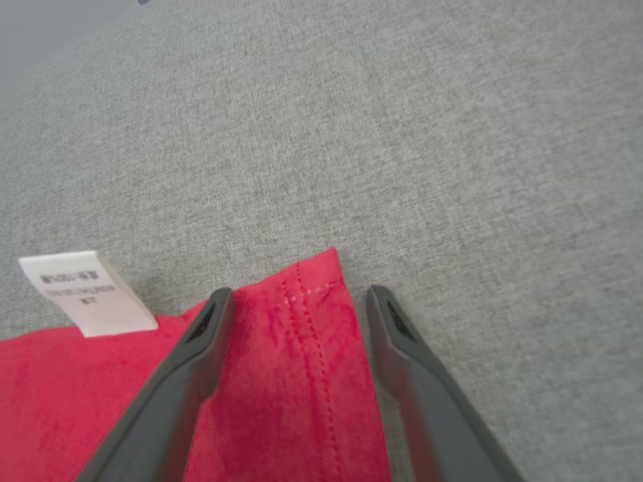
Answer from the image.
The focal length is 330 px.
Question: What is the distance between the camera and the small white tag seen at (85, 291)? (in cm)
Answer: 8.4

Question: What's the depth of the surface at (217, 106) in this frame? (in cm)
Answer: 13.7

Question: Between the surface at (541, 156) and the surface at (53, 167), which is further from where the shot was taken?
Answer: surface at (53, 167)

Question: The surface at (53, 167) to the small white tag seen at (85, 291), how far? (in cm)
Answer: 10.1

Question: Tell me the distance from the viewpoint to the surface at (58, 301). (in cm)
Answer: 8.6

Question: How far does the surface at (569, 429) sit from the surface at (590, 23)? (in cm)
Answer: 12.5

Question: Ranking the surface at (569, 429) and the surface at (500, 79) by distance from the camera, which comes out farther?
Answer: surface at (500, 79)

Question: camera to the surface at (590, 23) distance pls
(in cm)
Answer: 11.5

